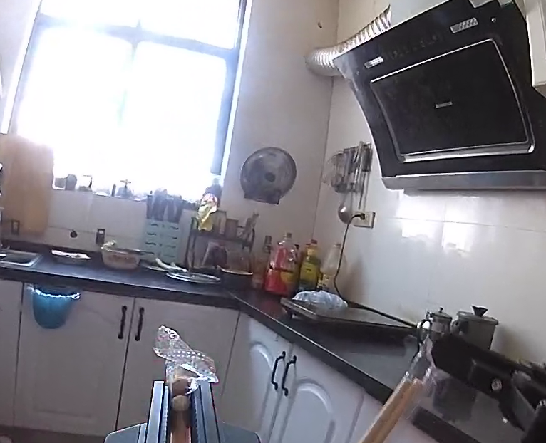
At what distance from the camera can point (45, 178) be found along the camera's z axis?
1882 mm

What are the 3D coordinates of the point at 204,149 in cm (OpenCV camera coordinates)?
(-35.1, -39.0, 231.6)

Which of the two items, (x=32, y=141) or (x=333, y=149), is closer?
(x=32, y=141)

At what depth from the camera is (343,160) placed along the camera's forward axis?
2.260 m

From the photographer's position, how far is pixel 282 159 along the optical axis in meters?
2.314

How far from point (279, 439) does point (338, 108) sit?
5.884 feet

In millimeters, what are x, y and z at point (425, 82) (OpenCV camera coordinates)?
(536, -479, 1394)

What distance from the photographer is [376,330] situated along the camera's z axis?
136.8 centimetres

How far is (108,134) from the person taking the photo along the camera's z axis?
210.7 centimetres

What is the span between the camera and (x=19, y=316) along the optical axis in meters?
1.340

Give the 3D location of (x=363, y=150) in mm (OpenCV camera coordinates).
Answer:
(453, -353, 2124)

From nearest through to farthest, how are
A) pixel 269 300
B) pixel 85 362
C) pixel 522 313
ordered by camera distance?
1. pixel 522 313
2. pixel 85 362
3. pixel 269 300

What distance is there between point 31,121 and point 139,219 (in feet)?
2.504

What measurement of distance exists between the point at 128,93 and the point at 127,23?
43.5 centimetres

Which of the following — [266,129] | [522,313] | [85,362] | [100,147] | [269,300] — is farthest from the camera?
[266,129]

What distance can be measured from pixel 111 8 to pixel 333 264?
5.889ft

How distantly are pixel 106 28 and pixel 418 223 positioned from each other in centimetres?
183.6

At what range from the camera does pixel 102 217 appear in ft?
6.570

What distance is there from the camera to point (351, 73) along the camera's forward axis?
5.595 ft

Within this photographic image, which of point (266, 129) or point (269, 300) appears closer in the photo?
point (269, 300)

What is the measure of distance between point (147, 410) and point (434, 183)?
1398 mm

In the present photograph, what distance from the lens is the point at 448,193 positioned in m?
1.572

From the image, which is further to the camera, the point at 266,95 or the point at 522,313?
the point at 266,95
